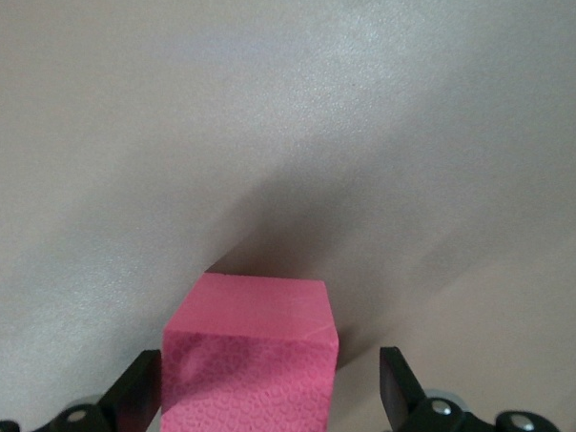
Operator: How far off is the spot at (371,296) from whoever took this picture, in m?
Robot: 0.183 m
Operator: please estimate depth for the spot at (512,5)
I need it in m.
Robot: 0.159 m
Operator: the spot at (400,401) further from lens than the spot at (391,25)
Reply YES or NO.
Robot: NO
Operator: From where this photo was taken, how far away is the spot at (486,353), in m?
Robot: 0.189 m
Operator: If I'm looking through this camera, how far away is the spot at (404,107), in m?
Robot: 0.166 m
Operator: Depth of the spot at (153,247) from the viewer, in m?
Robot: 0.178 m
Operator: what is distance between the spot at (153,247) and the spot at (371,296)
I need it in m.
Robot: 0.109 m
